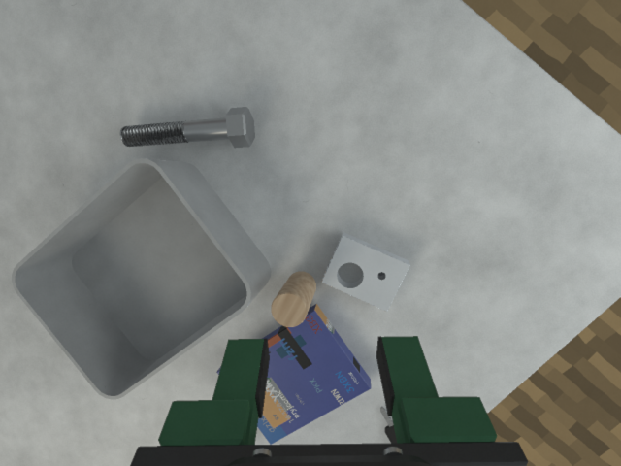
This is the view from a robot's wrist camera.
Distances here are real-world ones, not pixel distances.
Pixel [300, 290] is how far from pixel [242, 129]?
15.1 centimeters
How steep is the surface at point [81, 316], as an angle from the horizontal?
90°
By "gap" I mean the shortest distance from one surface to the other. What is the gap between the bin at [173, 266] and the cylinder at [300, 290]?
1.8 centimeters
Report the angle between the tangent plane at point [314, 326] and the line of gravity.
90°
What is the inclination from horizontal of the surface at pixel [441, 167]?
0°
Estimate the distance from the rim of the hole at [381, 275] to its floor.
1.4 centimeters
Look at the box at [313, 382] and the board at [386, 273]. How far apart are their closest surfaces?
2.8 centimeters
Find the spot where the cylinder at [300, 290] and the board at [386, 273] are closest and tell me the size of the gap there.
0.9 centimeters
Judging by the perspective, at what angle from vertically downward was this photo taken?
12°
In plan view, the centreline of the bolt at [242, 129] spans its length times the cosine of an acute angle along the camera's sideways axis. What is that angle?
3°
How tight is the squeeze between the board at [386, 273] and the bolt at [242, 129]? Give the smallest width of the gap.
11.9 centimeters
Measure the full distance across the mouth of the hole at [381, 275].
0.8 centimeters
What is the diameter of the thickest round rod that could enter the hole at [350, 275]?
2.5 centimeters
